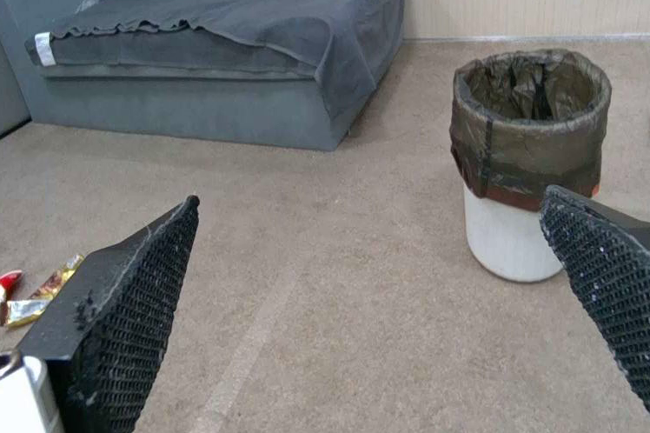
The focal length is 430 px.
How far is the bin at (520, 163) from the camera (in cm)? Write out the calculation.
Actual size ≈ 23.5 cm
Edges: (454, 159), (601, 170)
Apparent size = sqrt((601 - 454)^2 + (170 - 159)^2) = 147 px
Distance = focal length * actual size / apparent size = 430 * 23.5 / 147 = 68.7 cm
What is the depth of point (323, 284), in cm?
84.6
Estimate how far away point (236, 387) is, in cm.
69.2
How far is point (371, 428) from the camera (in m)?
0.623
